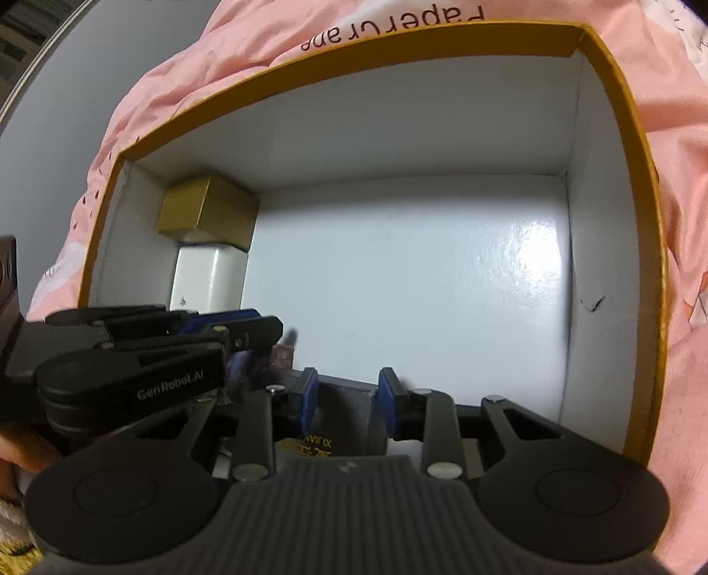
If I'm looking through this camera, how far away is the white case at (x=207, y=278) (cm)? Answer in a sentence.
The range from the camera to the white case at (x=207, y=278) is 23.9 cm.

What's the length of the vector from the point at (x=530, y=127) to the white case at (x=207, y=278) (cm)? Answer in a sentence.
The point at (x=530, y=127) and the white case at (x=207, y=278) sit about 23.7 cm from each other.

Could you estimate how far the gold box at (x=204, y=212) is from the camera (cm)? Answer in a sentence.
The range from the camera to the gold box at (x=204, y=212) is 21.2 cm.

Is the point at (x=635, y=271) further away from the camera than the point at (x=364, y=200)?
No.

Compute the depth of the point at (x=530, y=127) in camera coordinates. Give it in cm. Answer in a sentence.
The distance between the lens and the point at (x=530, y=127) is 12.8 cm.

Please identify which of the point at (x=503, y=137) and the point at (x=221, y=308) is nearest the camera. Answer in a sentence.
From the camera's viewpoint, the closer of the point at (x=503, y=137) and the point at (x=221, y=308) is the point at (x=503, y=137).

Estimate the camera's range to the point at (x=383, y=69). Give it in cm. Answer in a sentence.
Relative to the camera, the point at (x=383, y=69) sits at a depth of 11.4 cm.

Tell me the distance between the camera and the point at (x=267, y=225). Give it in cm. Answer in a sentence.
Relative to the camera, the point at (x=267, y=225) sits at a depth of 25.4 cm.

